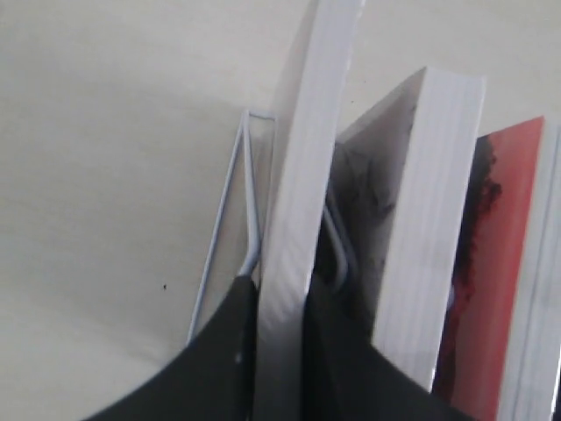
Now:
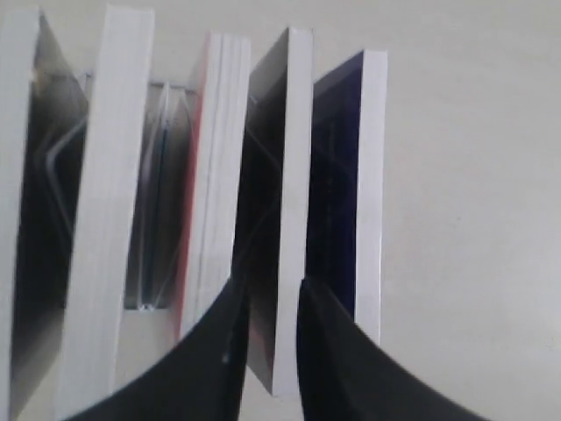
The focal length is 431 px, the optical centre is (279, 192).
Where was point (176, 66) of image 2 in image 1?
[353, 120]
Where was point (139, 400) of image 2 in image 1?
on the gripper
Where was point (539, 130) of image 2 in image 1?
out of view
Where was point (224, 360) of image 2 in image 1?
on the gripper
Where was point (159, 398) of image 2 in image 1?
on the gripper
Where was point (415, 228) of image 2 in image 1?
out of view
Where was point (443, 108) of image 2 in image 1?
out of view
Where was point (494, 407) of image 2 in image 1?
out of view
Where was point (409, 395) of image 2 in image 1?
on the gripper
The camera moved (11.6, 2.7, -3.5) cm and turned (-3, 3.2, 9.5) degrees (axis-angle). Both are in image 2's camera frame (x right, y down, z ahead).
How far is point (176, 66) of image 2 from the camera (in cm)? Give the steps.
Match in image 1: (353, 120)
Lens distortion: small
With the camera's turn undone = (353, 120) rotated by (3, -3.2, -9.5) degrees = (314, 88)
Shift in x = 314 - 176 = 138 px
Pixels from centre = 314 - 279 = 35 px
Depth = (focal length × move right - pixels from centre × move ahead) / shift = (431 × 11.6 - 35 × (-3.5)) / 138 = (4999.6 - (-122.5)) / 138 = 5122.1 / 138 = 37.1 cm
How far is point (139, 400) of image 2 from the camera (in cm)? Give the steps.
Match in image 1: it moves with the camera, so can't triangulate
Depth by eye ≈ 6.2 cm
